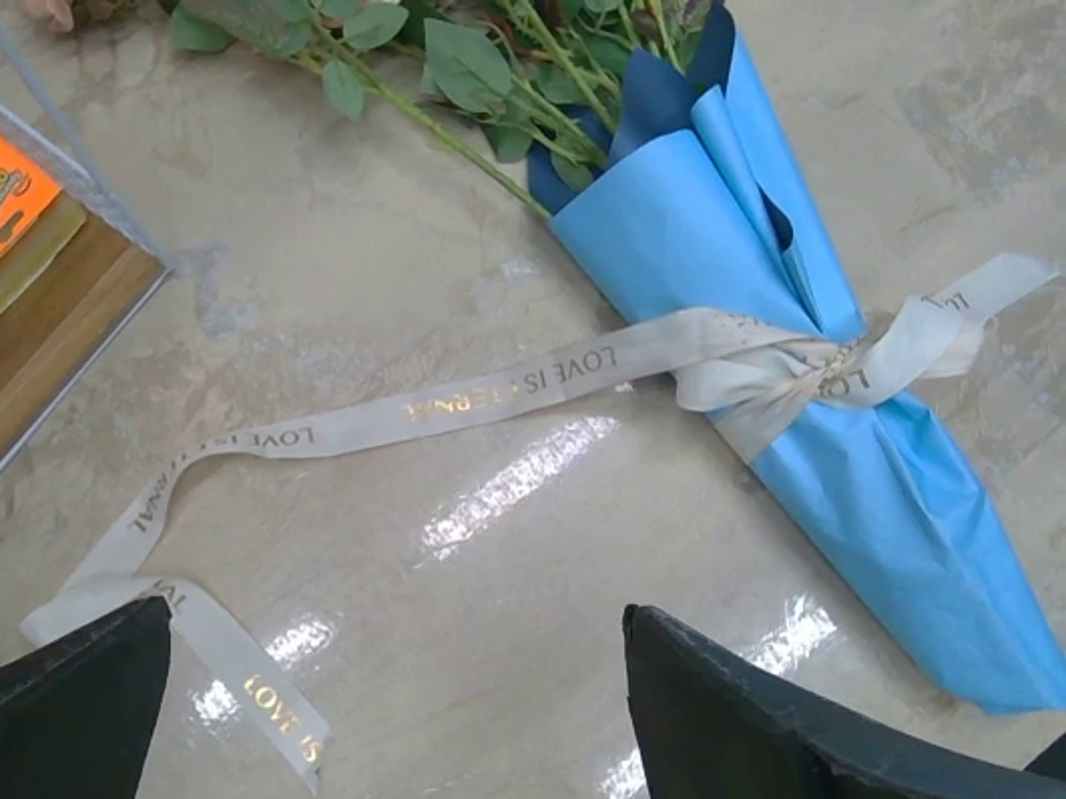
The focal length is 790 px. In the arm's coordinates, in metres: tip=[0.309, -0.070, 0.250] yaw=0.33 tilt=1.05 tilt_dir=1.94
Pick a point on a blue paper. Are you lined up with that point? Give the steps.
Blue paper: pixel (697, 219)
Going straight down, the gripper lands at: (441, 641)
Gap right in the image ≈ 0.115 m
Gap up in the image ≈ 0.182 m
Image right, in the arm's axes = (cos(yaw), sin(yaw)) = (cos(0.33), sin(0.33)) = (0.946, 0.324)
Image up, in the arm's axes = (-sin(yaw), cos(yaw)) = (-0.324, 0.946)
Move = gap right * image right + gap up * image up = 0.115 * (0.946, 0.324) + 0.182 * (-0.324, 0.946) = (0.050, 0.209) m
Goal = tip + move = (0.309, -0.070) + (0.050, 0.209) = (0.359, 0.139) m
Length of the move = sqrt(0.050^2 + 0.209^2) = 0.215 m
Lined up (within 0.02 m)? 0.215 >= 0.02, so no
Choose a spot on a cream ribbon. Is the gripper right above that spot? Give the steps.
Cream ribbon: pixel (729, 360)
Going straight down, the gripper lands at: (441, 641)
Gap right in the image ≈ 0.128 m
Gap up in the image ≈ 0.120 m
Image right, in the arm's axes = (cos(yaw), sin(yaw)) = (cos(0.33), sin(0.33)) = (0.946, 0.324)
Image up, in the arm's axes = (-sin(yaw), cos(yaw)) = (-0.324, 0.946)
Move = gap right * image right + gap up * image up = 0.128 * (0.946, 0.324) + 0.120 * (-0.324, 0.946) = (0.082, 0.155) m
Goal = tip + move = (0.309, -0.070) + (0.082, 0.155) = (0.391, 0.085) m
Length of the move = sqrt(0.082^2 + 0.155^2) = 0.175 m
Lined up (within 0.02 m)? 0.175 >= 0.02, so no
